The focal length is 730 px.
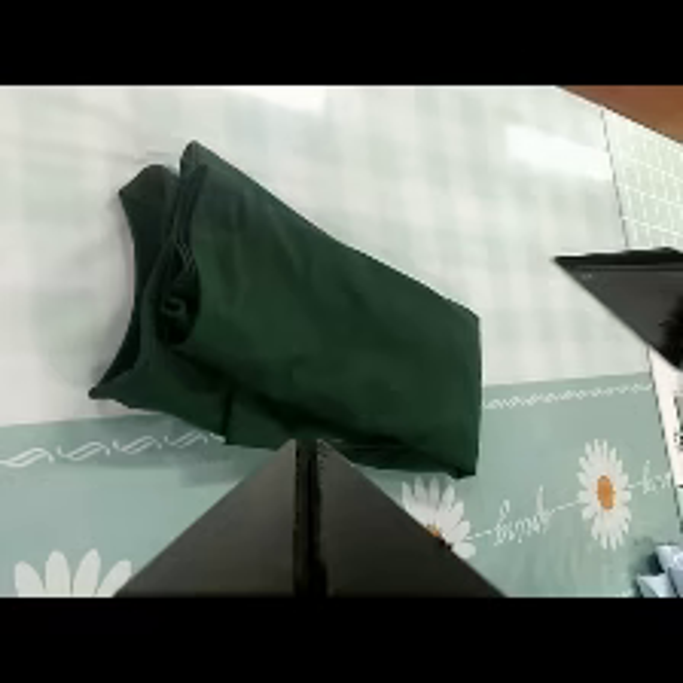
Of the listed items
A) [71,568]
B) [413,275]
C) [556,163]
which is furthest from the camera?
[556,163]

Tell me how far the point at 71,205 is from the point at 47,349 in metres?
0.09

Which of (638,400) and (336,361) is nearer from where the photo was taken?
(336,361)

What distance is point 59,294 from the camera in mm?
433

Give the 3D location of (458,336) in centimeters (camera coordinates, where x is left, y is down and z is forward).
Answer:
(-12.1, -1.4, 63.0)

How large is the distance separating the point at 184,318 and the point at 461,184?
40.1 centimetres

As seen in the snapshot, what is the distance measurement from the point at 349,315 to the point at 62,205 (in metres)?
0.21

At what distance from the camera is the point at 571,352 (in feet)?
2.75

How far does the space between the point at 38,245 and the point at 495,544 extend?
475 mm

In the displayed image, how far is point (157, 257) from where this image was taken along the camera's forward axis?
47.3 cm

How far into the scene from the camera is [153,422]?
0.46 metres

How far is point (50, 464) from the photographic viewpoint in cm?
41.1

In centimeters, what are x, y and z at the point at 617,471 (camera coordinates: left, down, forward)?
(-35.2, 13.9, 86.1)

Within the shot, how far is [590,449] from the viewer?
2.711ft

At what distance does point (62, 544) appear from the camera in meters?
0.41

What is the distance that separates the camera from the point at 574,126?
0.95 m

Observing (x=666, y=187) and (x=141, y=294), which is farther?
(x=666, y=187)

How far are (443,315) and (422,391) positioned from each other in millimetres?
76

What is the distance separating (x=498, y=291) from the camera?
29.74 inches

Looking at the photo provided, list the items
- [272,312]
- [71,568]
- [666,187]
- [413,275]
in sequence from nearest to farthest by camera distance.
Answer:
[71,568], [272,312], [413,275], [666,187]

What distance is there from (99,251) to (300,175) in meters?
0.20

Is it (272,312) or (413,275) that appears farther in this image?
(413,275)

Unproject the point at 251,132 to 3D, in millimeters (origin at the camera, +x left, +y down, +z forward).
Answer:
(51, -169, 561)
